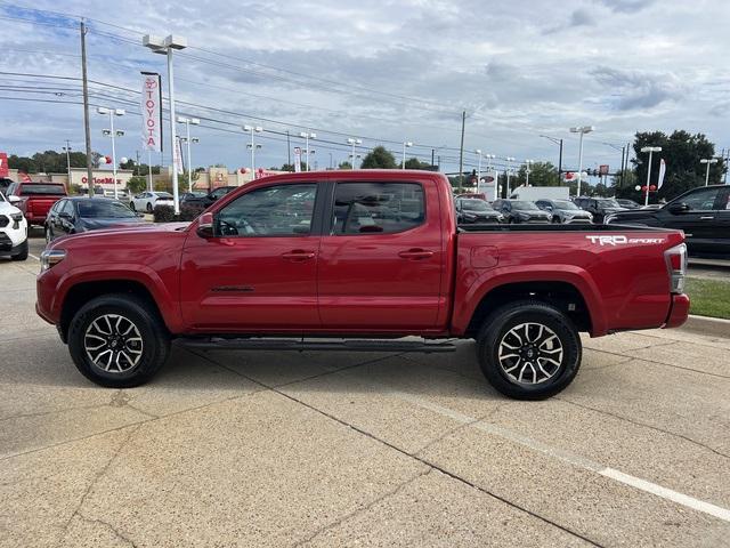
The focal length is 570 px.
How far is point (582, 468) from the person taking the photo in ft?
11.7

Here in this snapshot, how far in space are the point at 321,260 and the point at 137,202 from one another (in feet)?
140

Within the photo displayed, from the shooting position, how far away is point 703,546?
280 cm

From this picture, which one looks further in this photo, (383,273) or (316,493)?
(383,273)

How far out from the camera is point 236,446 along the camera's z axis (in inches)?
151

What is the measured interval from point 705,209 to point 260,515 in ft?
39.7

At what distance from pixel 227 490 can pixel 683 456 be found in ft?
9.50

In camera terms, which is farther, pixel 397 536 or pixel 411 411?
pixel 411 411

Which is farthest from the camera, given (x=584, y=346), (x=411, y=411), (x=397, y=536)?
(x=584, y=346)

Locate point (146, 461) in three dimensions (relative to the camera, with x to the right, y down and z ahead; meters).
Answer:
(-1.38, 1.19, 3.63)

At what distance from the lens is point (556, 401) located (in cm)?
474

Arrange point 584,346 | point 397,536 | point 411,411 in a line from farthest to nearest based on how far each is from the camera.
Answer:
point 584,346, point 411,411, point 397,536

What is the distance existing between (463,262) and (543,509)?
80.4 inches

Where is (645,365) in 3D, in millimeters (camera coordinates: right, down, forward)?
(2801, 918, 5746)

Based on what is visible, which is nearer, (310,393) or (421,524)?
(421,524)

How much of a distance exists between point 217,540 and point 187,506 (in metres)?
0.39

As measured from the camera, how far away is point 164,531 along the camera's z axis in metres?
2.89

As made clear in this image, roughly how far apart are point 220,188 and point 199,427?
81.3 ft

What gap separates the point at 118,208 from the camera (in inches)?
547

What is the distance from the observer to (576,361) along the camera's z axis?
4.62m

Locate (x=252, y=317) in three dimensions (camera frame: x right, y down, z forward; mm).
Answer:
(-943, 368, 4820)

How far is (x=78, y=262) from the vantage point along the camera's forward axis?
4852 mm

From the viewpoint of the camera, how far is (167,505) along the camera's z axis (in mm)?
3139
